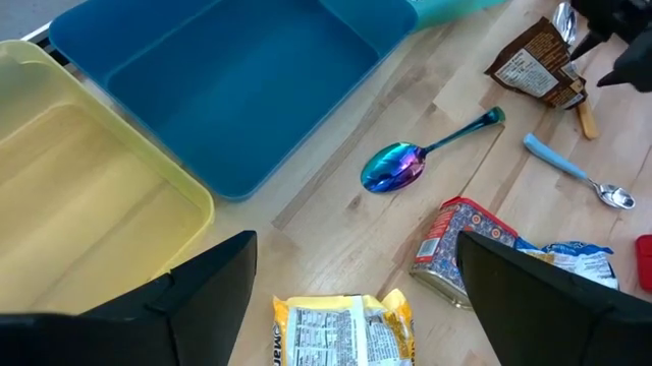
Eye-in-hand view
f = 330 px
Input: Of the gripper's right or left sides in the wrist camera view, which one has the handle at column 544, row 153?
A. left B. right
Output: B. right
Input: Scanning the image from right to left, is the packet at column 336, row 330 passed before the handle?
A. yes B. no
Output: B. no
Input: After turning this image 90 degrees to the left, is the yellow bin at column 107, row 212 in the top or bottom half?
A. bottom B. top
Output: A. bottom
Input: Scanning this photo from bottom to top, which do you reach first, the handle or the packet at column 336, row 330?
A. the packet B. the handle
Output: A. the packet
